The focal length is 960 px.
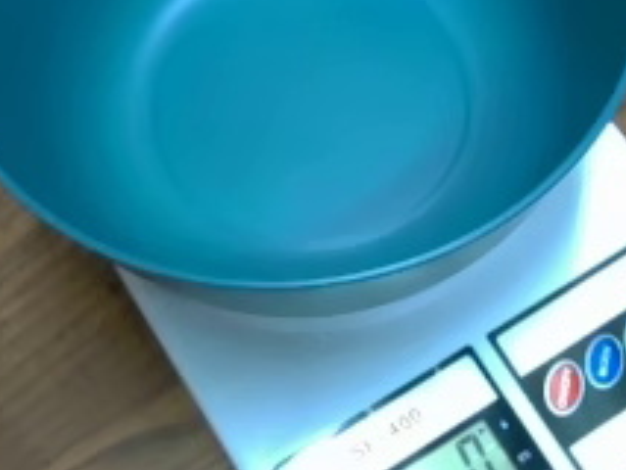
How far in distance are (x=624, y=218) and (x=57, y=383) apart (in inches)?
7.02

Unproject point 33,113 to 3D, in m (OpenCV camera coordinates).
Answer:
(-0.071, -0.030, 0.256)

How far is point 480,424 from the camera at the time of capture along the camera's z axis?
10.22 inches

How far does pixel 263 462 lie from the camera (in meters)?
0.259

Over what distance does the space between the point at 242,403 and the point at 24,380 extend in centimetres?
7.5

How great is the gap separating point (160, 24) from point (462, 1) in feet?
0.296

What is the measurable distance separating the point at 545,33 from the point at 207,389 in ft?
0.444

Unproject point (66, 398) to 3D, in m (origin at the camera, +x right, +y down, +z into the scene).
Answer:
(-0.075, 0.050, 0.293)

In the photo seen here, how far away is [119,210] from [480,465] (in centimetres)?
12.1

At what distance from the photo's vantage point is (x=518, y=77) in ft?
0.891

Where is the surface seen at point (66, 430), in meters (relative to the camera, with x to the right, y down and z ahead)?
(-0.074, 0.059, 0.289)

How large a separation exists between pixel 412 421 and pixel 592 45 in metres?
0.109

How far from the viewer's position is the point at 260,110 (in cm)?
28.8

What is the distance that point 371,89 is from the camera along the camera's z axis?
0.288 metres

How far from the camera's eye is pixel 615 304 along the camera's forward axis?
0.887ft

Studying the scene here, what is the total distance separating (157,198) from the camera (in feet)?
0.905

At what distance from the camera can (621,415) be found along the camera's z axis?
0.851ft

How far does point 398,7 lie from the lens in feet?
0.972
